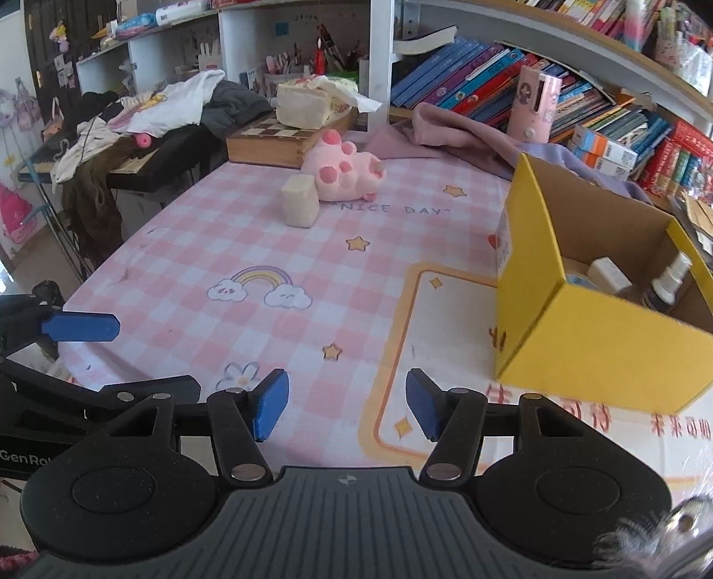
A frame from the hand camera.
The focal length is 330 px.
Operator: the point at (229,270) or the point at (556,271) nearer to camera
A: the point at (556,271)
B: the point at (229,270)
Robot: A: the point at (556,271)
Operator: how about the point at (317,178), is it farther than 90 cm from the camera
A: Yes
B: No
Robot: B: No
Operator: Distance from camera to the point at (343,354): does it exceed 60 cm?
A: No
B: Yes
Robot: A: No
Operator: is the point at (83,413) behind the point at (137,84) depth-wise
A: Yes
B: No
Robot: B: No
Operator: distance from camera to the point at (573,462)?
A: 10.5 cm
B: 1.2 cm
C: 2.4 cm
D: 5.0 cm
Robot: D: 5.0 cm
